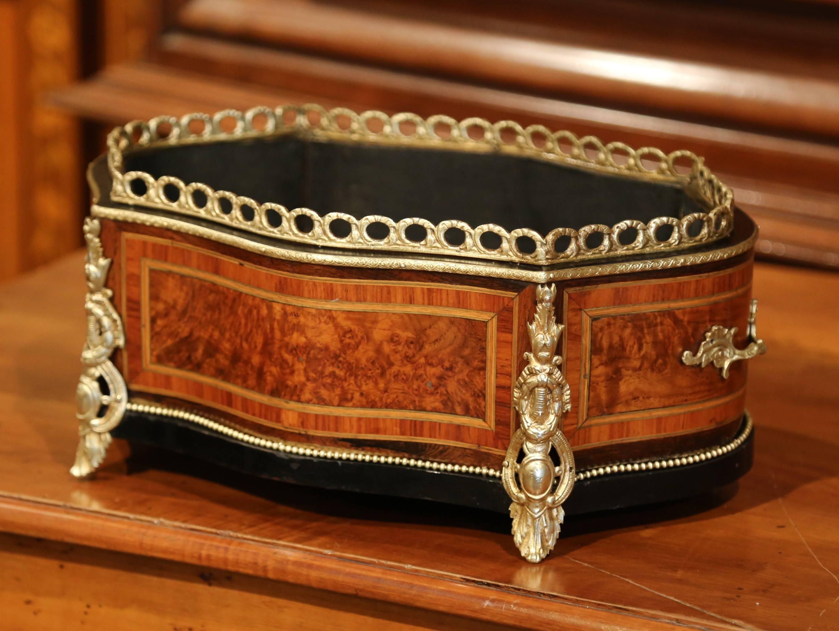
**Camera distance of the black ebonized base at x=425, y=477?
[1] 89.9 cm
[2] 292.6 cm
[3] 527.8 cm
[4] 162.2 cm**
1

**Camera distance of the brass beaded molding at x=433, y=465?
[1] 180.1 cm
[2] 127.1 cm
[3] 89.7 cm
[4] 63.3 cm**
3

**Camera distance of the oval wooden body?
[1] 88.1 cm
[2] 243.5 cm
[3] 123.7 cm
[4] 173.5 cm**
1

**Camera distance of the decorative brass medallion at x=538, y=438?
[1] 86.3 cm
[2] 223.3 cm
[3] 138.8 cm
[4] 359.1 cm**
1

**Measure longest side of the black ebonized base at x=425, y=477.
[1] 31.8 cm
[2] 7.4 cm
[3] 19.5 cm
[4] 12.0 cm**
1

